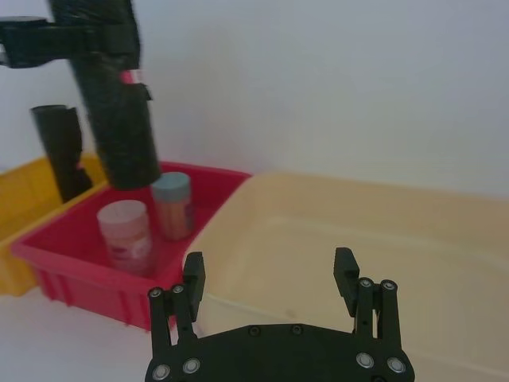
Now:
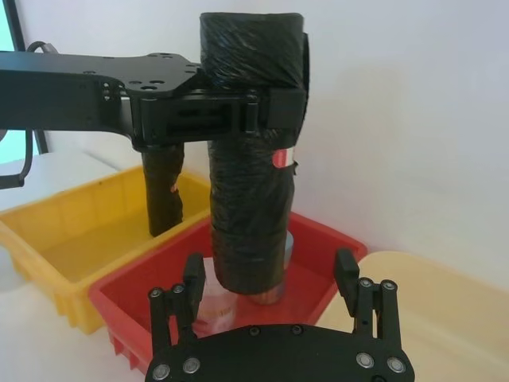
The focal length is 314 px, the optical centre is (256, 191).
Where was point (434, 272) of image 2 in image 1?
[300, 180]
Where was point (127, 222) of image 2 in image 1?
[40, 210]
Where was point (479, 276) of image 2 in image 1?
[331, 174]
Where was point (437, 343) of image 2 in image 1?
[314, 231]
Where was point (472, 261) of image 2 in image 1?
[323, 165]
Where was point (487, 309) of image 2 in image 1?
[339, 196]
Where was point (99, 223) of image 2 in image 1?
[9, 216]
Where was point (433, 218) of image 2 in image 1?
[291, 140]
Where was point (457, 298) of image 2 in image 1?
[320, 195]
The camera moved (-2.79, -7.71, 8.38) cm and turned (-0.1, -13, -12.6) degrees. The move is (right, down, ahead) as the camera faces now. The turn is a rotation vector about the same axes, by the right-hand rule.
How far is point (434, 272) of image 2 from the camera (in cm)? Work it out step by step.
Match in image 1: (300, 180)
Lens distortion: small
With the camera's turn undone = (300, 180) rotated by (0.1, 13, 12.6) degrees = (377, 197)
Shift in y = 197 - 272 = -75 px
Pixels from centre = 197 - 191 = 6 px
Depth = (focal length × move down - pixels from centre × move ahead) / shift = (314 × (-7.71) - 6 × 8.38) / (-75) = (-2420.94 - 50.28) / (-75) = -2471.22 / (-75) = 32.9 cm
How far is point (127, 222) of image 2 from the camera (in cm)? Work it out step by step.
Match in image 1: (40, 210)
Lens distortion: small
With the camera's turn undone = (40, 210) rotated by (0.1, 13, 12.6) degrees = (133, 172)
Shift in y = 172 - 222 = -50 px
Pixels from centre = 172 - 191 = -19 px
Depth = (focal length × move down - pixels from centre × move ahead) / shift = (314 × (-7.71) - (-19) × 8.38) / (-50) = (-2420.94 - (-159.22)) / (-50) = -2261.72 / (-50) = 45.2 cm
